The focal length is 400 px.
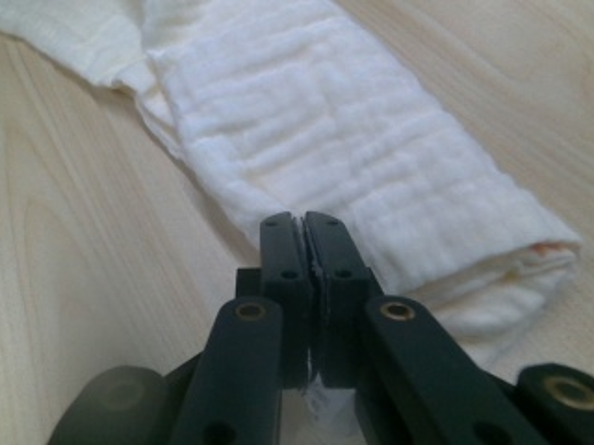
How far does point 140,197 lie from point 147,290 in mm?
34

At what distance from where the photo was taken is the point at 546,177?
0.124 m

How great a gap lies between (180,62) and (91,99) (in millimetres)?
42

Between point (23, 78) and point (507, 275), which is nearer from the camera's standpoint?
point (507, 275)

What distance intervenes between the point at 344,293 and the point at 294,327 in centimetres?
1.2

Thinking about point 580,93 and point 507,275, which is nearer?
point 507,275

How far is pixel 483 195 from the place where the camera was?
9.5 centimetres

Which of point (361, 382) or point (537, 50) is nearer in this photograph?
point (361, 382)

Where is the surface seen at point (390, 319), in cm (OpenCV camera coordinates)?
(1.5, 1.6, 6.8)

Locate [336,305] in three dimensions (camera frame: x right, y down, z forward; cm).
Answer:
(0.7, 1.5, 7.5)

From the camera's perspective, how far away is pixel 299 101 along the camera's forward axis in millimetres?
124

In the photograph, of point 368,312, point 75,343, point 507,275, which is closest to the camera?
point 368,312

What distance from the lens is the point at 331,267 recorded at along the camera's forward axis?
0.078 meters

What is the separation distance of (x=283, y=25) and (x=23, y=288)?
0.127 m

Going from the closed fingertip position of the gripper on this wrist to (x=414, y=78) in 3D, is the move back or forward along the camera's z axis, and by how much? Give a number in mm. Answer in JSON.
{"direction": "forward", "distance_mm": 22}

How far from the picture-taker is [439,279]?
0.294ft

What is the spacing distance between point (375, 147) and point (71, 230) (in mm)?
102

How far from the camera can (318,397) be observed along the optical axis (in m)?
0.084

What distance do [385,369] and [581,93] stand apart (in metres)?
0.123

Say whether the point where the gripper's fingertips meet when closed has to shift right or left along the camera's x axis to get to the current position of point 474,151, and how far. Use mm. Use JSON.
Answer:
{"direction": "right", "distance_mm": 43}

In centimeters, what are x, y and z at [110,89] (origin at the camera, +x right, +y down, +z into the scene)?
(-7.6, -5.4, 15.7)

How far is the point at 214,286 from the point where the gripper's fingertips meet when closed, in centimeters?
2.7

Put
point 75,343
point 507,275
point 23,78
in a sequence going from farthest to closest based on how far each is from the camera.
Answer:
point 23,78 > point 75,343 > point 507,275

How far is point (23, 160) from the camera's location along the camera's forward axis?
0.146m

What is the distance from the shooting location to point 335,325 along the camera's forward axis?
0.248 ft

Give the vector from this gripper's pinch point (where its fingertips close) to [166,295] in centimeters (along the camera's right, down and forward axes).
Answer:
(-3.8, 1.6, 0.5)

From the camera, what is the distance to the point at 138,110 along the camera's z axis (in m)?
0.150
